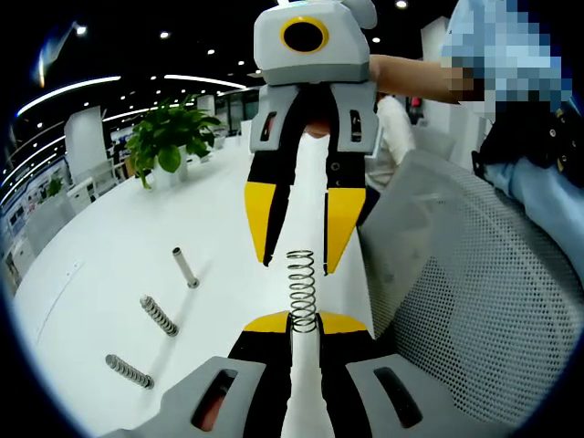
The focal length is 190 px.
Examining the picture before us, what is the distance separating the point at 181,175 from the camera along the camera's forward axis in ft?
1.888

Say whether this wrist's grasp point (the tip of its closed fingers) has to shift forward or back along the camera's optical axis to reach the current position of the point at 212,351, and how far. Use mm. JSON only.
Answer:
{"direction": "forward", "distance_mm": 31}

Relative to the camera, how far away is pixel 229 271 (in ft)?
0.805

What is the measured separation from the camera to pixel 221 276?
236mm

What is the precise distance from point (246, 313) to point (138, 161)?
2.091 feet

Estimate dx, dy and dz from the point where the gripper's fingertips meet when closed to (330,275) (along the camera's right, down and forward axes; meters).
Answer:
(0.035, 0.009, 0.123)

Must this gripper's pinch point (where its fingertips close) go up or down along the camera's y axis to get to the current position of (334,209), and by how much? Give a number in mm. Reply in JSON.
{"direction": "up", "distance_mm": 65}

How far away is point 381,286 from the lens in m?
0.226

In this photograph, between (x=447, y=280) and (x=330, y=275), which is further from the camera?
(x=330, y=275)

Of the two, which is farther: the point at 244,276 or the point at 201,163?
the point at 201,163

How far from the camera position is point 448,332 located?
12.1 centimetres

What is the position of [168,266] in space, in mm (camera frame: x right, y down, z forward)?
(-205, 70, 245)

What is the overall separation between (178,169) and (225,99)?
5969mm

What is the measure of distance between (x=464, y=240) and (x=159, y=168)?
749mm

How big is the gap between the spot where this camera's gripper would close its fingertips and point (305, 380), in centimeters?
8.1

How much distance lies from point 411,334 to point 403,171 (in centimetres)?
21.8

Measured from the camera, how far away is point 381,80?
0.563 feet

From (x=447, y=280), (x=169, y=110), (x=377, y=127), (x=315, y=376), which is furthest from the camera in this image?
(x=169, y=110)

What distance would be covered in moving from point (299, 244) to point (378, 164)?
741mm

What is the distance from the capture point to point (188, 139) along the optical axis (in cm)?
49.4

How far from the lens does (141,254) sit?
266 millimetres

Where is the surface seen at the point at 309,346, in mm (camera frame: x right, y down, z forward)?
(9, 119, 158)

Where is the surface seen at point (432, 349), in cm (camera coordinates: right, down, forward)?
(13.0, 12.5, 12.5)

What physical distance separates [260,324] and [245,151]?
101.5cm

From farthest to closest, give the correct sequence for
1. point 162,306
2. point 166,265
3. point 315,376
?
point 166,265
point 162,306
point 315,376

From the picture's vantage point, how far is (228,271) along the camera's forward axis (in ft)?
0.805

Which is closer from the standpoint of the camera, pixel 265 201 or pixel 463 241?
pixel 265 201
